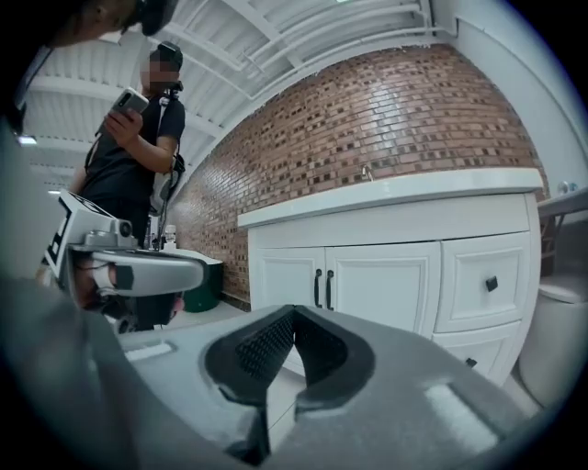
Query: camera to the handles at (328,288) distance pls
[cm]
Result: 36 cm
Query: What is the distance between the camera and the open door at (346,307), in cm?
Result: This photo doesn't show any open door.
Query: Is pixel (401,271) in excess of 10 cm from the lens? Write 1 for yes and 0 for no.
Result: 1
